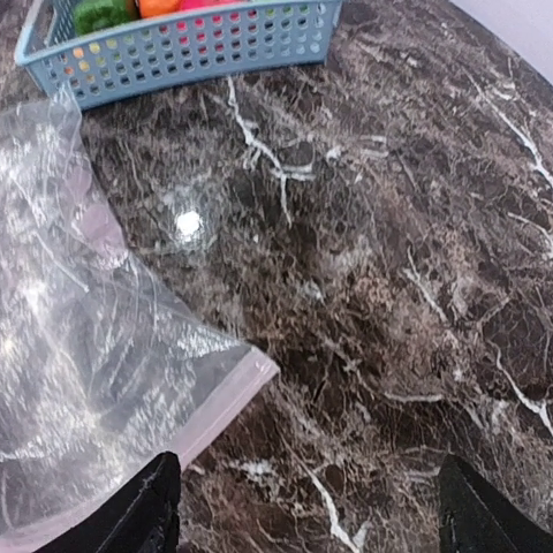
Q: Compute the distance from the fingertips to the blue basket at [141, 57]. (in centimetres) Round it. Say it as you would aloud.
A: thirty-four centimetres
